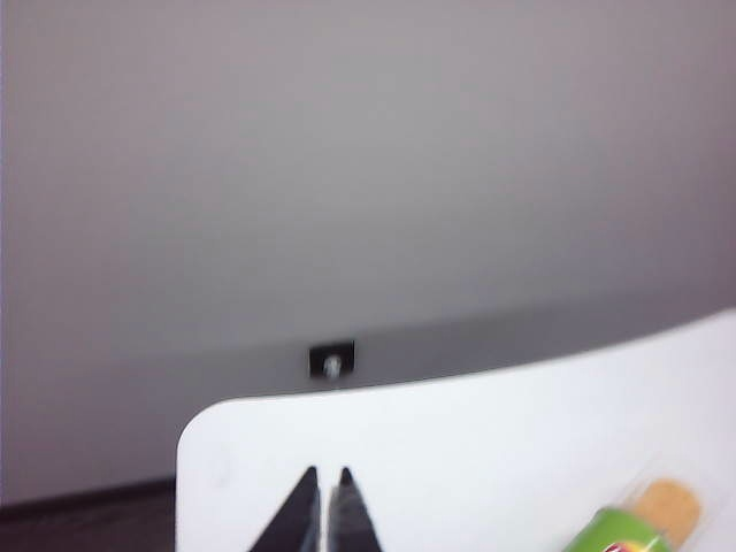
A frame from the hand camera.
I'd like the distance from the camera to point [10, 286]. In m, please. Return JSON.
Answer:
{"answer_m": 0.735}
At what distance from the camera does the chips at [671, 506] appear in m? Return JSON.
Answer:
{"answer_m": 0.392}
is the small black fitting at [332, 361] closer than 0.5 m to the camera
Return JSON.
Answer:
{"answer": false}
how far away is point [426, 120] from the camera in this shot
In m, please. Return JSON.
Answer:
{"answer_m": 0.717}
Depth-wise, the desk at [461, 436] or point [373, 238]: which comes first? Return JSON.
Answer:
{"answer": "desk at [461, 436]"}
